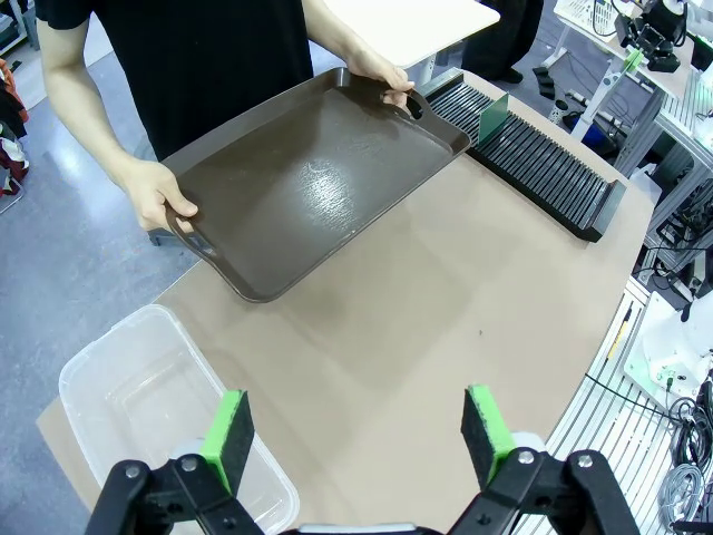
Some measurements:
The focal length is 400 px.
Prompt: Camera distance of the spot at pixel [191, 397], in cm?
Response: 52 centimeters

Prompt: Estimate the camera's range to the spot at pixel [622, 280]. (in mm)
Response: 652 millimeters

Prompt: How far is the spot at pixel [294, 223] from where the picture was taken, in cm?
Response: 50 centimeters

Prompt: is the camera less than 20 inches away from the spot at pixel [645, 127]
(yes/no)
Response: no

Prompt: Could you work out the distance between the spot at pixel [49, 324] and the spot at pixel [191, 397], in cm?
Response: 140 centimeters

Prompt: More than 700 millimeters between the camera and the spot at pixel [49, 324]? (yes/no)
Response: yes

